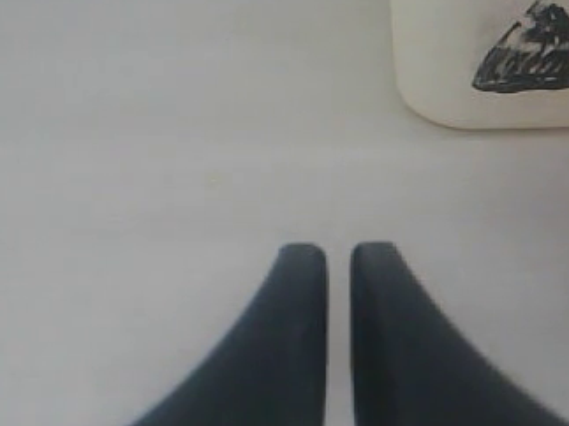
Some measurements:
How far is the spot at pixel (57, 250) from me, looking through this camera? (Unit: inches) 16.6 in
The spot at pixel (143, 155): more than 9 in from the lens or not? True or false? true
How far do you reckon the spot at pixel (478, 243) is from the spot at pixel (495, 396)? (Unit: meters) 0.329 m
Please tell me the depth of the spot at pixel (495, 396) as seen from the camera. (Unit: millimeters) 79 mm
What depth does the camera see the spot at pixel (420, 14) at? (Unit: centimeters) 43.0 cm
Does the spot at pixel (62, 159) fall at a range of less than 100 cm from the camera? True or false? true
